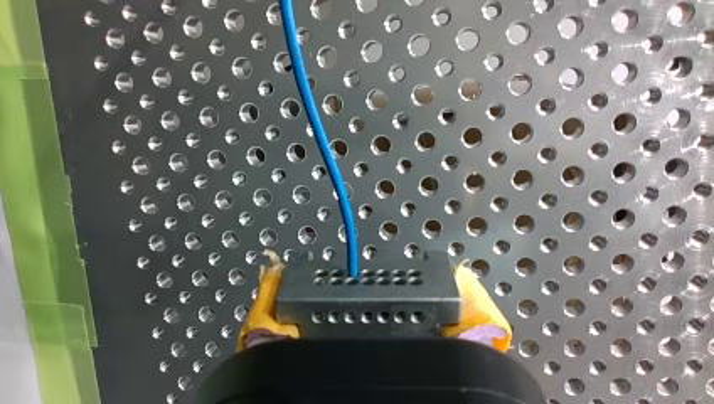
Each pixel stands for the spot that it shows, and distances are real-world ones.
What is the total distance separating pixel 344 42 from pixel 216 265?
4.96 inches

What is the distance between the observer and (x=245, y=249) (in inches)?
9.97

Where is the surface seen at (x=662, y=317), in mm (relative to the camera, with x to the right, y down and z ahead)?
(134, 45, 225)

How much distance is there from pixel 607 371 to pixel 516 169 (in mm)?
104

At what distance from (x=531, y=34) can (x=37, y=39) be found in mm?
228

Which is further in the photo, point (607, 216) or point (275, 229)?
point (275, 229)

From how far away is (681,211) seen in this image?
21.5cm

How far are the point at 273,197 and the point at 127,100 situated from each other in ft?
0.277

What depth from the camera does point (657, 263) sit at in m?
0.220

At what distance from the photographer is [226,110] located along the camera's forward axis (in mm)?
237

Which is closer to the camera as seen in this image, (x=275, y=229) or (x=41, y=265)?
(x=275, y=229)

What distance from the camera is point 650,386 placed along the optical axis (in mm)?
234

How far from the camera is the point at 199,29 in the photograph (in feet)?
0.755

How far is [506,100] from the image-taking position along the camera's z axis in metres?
0.214

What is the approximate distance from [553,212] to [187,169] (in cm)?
17.2

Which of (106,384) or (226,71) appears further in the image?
(106,384)

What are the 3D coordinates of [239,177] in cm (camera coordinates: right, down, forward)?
(-5.8, -1.9, 24.7)

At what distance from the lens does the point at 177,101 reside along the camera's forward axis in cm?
24.0

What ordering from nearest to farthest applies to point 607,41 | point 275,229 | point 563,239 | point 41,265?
point 607,41 → point 563,239 → point 275,229 → point 41,265

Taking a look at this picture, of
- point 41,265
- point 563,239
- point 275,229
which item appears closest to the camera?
point 563,239

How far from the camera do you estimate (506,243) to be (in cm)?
23.2

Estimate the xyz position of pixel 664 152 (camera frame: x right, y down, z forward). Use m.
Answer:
(0.125, -0.026, 0.209)

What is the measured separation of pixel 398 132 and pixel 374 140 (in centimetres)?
1.2
